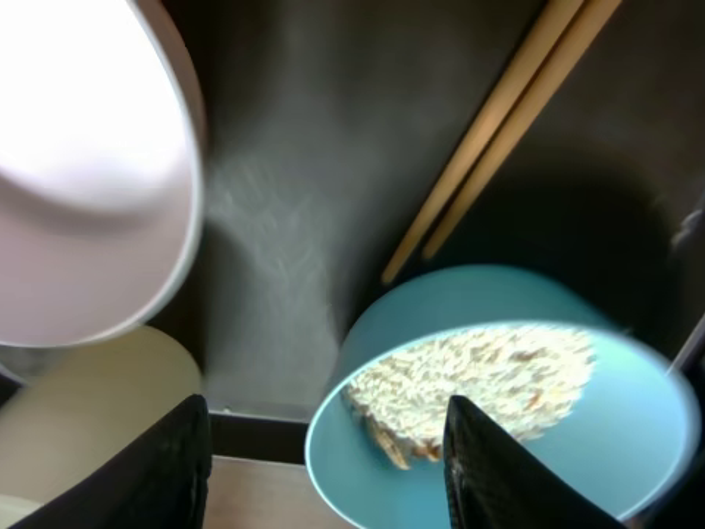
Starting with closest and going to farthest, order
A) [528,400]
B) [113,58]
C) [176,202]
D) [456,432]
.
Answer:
[456,432] → [113,58] → [176,202] → [528,400]

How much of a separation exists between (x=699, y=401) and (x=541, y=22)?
6.63 inches

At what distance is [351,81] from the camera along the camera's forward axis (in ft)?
0.45

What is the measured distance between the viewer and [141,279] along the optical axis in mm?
137

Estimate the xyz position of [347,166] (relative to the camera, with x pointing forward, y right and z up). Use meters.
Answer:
(0.151, -0.002, 0.031)

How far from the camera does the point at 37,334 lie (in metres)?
0.13

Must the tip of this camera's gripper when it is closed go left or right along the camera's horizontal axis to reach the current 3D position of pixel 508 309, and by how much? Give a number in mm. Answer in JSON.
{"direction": "right", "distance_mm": 49}

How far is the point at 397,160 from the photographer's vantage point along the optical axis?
15.0 centimetres

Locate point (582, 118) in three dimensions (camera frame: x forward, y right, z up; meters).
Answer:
(0.143, 0.067, 0.043)

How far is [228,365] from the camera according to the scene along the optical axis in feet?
0.65

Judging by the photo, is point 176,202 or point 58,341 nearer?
point 58,341

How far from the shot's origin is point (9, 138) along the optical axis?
0.467ft

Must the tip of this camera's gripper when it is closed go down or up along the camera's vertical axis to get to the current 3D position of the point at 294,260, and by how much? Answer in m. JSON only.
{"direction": "up", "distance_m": 0.036}

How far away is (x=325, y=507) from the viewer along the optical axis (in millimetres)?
258

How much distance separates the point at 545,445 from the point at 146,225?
0.592ft

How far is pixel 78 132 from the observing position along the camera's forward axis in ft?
0.47

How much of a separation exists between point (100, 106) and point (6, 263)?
2.27 inches

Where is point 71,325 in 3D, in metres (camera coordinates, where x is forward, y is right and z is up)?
(0.134, -0.082, -0.018)

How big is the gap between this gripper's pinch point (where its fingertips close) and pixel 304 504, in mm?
190

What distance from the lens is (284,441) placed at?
217 millimetres

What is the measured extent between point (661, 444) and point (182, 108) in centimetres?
19.0

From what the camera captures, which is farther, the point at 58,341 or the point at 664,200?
the point at 664,200

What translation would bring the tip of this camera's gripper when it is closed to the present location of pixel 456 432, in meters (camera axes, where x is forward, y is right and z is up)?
(0.001, 0.027, 0.001)

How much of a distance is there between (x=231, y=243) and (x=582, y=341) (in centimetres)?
13.3

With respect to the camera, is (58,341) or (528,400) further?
(528,400)

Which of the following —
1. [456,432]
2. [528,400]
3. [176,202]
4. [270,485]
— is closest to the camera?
[456,432]

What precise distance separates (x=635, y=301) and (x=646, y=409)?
0.04m
